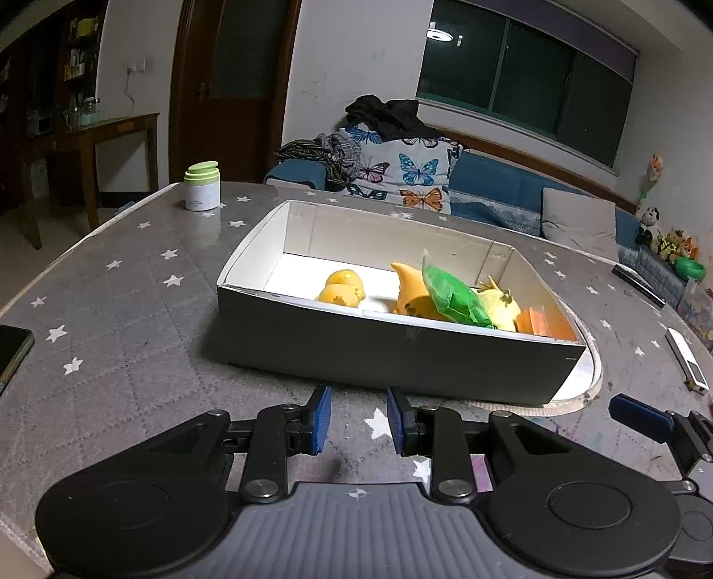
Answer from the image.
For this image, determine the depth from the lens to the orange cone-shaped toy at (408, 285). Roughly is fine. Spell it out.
thirty centimetres
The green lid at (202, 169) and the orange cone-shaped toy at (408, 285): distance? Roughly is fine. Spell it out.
thirty-nine centimetres
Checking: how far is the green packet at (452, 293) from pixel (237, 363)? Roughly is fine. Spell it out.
seventeen centimetres
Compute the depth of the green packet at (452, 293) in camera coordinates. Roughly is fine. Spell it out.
twenty-two centimetres
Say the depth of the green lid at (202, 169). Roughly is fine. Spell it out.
forty-five centimetres
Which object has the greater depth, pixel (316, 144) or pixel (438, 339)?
pixel (316, 144)
